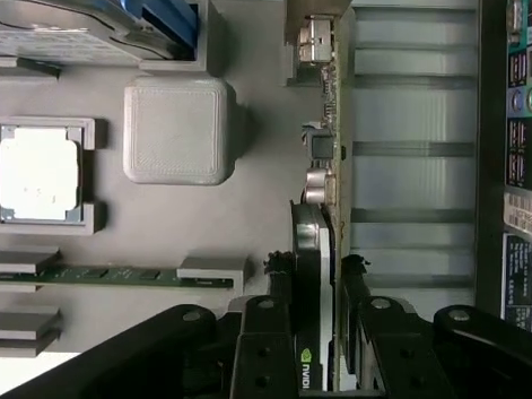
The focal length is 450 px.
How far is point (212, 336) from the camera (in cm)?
9.8
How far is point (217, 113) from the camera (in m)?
0.116
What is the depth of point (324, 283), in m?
0.137
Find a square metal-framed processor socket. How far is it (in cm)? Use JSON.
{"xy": [44, 197], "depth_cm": 24.2}
